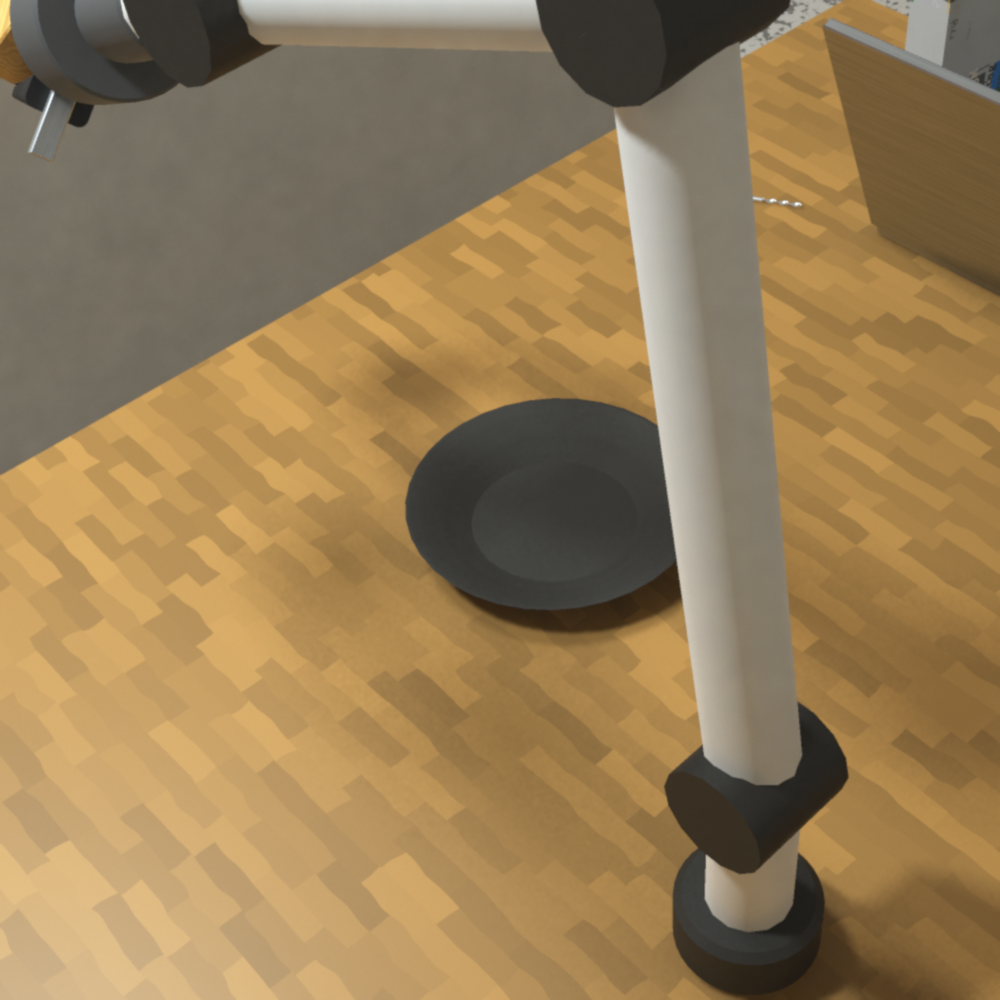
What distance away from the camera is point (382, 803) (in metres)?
0.89

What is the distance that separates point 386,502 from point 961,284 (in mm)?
419

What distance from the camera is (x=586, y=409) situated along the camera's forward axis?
1057 mm

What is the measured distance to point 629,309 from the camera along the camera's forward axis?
3.789ft

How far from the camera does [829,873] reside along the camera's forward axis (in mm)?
840

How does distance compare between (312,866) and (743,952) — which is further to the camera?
(312,866)

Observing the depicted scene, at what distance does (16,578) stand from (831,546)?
47.8 cm

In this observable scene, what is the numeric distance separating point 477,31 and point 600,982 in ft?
1.52

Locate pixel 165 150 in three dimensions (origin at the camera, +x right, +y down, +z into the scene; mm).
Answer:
(-272, -284, 1397)

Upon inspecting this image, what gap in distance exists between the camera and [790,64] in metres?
1.35

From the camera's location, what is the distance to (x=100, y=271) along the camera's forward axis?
1416 mm

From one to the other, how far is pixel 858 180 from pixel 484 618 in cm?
48.2

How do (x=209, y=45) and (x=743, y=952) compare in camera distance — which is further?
(x=743, y=952)

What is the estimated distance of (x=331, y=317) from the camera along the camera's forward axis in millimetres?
1170

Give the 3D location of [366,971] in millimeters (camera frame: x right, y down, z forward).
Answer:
(-64, 224, 819)

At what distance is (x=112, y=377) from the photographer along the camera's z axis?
58.43 inches

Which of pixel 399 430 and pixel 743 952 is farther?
pixel 399 430

